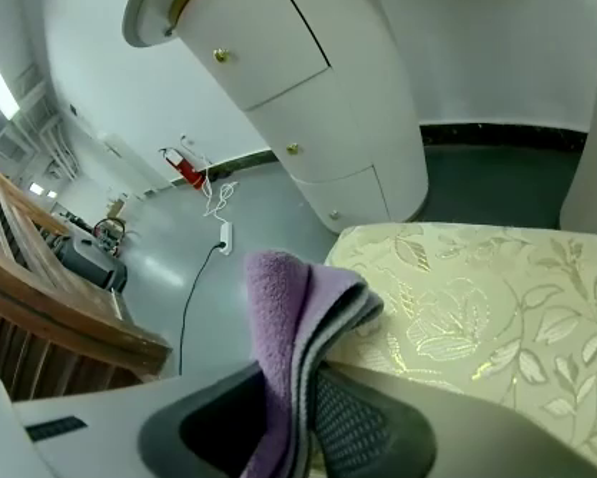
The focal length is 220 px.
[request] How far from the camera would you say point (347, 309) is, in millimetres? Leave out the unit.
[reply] 102
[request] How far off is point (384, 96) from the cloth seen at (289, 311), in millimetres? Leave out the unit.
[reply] 437
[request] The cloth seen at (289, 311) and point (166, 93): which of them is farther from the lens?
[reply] point (166, 93)
